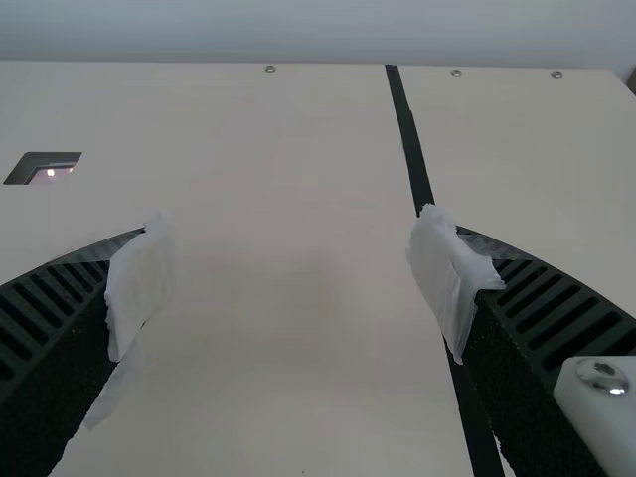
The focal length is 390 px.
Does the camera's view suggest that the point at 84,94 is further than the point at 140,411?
Yes

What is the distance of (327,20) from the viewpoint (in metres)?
0.536

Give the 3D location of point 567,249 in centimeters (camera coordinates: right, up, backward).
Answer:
(22.7, -1.1, -35.4)

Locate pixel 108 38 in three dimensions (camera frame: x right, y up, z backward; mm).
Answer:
(-302, 287, -554)

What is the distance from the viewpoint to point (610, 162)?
43.0 centimetres

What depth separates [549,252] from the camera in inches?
13.84

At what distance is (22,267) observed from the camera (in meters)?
0.329

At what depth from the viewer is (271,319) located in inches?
12.03

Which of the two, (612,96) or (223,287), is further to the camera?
(612,96)

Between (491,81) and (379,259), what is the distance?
0.347 m

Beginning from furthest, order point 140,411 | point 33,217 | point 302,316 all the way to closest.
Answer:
point 33,217 > point 302,316 > point 140,411

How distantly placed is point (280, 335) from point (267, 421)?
6.2 centimetres

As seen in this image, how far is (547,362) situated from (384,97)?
1.554 feet

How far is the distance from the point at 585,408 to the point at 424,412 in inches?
9.14

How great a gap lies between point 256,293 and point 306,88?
0.995ft

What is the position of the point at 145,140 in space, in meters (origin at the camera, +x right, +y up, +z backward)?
(-0.194, 0.109, -0.434)

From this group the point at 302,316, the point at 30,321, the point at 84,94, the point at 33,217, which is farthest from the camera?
the point at 84,94

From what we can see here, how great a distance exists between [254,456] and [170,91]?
1.425 ft

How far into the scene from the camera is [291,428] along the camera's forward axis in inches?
10.14

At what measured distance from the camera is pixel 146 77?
0.513 meters

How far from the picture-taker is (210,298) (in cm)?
31.6

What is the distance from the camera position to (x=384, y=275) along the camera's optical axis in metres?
0.332

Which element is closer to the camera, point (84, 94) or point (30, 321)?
point (30, 321)
